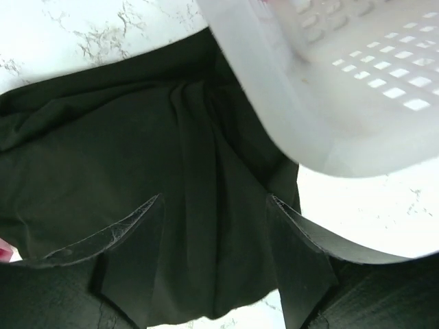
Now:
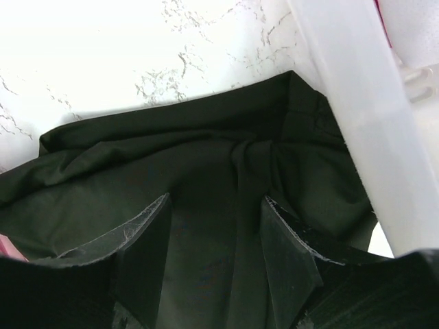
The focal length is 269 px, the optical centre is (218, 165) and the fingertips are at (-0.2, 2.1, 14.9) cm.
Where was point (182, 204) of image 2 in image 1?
[134, 145]
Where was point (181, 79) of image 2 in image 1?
[123, 37]
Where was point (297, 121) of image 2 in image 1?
[225, 64]
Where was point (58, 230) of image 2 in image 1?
[20, 194]
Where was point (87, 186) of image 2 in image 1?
[44, 144]
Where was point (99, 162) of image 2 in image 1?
[53, 119]
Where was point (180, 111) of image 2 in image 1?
[125, 67]
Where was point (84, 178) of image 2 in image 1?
[40, 135]
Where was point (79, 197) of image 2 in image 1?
[38, 155]
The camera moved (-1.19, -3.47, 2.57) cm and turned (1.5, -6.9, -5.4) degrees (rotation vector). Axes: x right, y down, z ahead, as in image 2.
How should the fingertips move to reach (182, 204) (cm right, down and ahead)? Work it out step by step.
In image 1: (134, 145)
Lens distortion: small
Without the rotation = (134, 145) rotated by (-1.5, 6.9, 5.4) degrees = (170, 146)
Parallax in y = 146 − 204 = -58 px
Pixels from centre = 146 − 165 = -19 px
Depth = (focal length × move down − pixels from centre × move ahead) / parallax = (269 × (-3.47) − (-19) × 2.57) / (-58) = (-933.43 − (-48.83)) / (-58) = -884.6 / (-58) = 15.3 cm
Right of the camera = (x − centre x) × depth / focal length = (182 − 218) × 15.3 / 269 = -2.0 cm
Down from the camera = (y − centre y) × depth / focal length = (204 − 165) × 15.3 / 269 = 2.2 cm
From the fingertips = (right, down, depth) − fingertips = (-2.0, 2.2, 15.3) − (-0.2, 2.1, 14.9) = (-1.8, 0.1, 0.4) cm
Between the fingers? yes
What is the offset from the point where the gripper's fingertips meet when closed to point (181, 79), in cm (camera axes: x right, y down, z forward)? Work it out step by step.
In image 1: (123, 37)
Lens distortion: small
Without the rotation = (123, 37) rotated by (-1.5, 6.9, 5.4) degrees = (170, 43)
Parallax in y = 43 − 79 = -36 px
Pixels from centre = 43 − 165 = -122 px
Depth = (focal length × move down − pixels from centre × move ahead) / parallax = (269 × (-3.47) − (-122) × 2.57) / (-36) = (-933.43 − (-313.54)) / (-36) = -619.89 / (-36) = 17.2 cm
Right of the camera = (x − centre x) × depth / focal length = (181 − 218) × 17.2 / 269 = -2.4 cm
Down from the camera = (y − centre y) × depth / focal length = (79 − 165) × 17.2 / 269 = -5.5 cm
From the fingertips = (right, down, depth) − fingertips = (-2.4, -5.5, 17.2) − (-0.2, 2.1, 14.9) = (-2.2, -7.6, 2.3) cm
Between the fingers? no
